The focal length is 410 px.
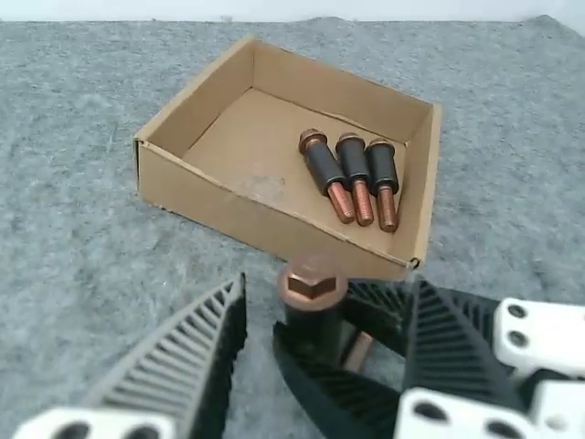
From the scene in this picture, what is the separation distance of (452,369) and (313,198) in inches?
8.15

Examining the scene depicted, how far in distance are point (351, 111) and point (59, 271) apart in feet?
0.798

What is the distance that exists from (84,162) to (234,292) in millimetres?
190

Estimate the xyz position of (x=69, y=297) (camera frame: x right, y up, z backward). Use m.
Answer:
(-0.111, -0.037, -0.206)

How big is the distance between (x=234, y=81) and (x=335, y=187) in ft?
0.396

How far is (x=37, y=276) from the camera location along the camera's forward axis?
20.9 cm

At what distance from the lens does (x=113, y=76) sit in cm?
31.9

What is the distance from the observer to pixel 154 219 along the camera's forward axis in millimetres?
246

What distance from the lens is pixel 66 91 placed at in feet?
0.986

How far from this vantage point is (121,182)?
25.6 cm

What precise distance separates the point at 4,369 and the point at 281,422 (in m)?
0.125

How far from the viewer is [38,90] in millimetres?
298

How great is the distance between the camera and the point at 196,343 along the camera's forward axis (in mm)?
97

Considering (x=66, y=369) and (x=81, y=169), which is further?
(x=81, y=169)

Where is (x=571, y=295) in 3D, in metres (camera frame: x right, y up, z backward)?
(0.179, -0.047, -0.265)

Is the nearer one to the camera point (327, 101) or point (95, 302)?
point (95, 302)

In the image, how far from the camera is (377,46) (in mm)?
428

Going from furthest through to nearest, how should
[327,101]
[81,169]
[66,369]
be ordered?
[327,101]
[81,169]
[66,369]

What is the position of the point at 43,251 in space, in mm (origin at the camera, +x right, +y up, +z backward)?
(-131, -15, -218)

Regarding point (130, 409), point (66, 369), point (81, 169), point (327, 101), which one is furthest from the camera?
point (327, 101)

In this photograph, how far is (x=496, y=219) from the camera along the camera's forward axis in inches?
11.57

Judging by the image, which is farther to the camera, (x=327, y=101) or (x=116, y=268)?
(x=327, y=101)

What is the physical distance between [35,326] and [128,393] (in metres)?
0.143
